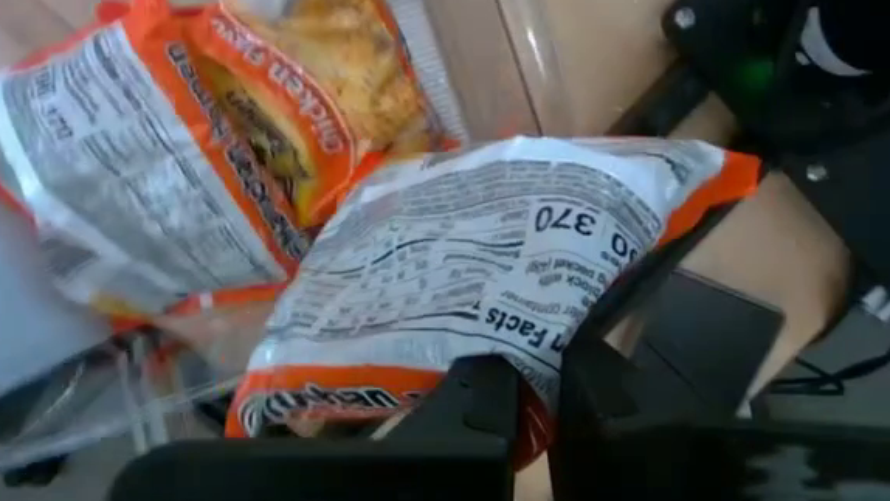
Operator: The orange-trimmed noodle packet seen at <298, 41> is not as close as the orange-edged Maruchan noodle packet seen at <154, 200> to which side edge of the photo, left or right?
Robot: Left
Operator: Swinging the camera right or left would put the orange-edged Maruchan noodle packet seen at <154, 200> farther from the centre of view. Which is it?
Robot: Right
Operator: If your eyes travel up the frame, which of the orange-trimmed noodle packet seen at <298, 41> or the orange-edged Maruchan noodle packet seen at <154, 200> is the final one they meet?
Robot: The orange-trimmed noodle packet
